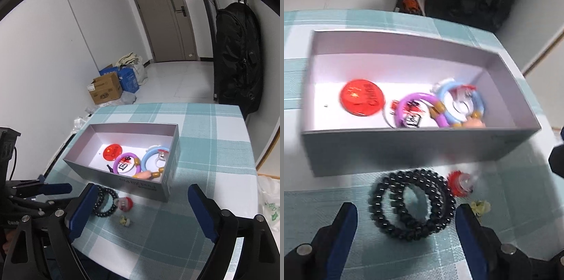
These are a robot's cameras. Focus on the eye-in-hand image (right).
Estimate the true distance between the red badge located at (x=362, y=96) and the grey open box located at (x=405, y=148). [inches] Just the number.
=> 3.1
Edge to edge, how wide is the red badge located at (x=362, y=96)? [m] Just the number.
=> 0.042
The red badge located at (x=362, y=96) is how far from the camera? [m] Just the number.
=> 0.182
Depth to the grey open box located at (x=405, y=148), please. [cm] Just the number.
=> 13.4
